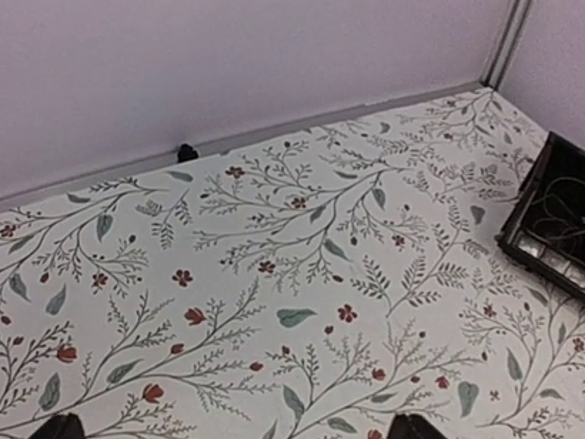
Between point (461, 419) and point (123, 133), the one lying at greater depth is point (123, 133).
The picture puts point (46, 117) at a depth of 41.1 cm.
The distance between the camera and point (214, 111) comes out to 52.7 cm.
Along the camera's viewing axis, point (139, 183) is 47.0 cm out.
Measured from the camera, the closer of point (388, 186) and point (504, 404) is point (504, 404).
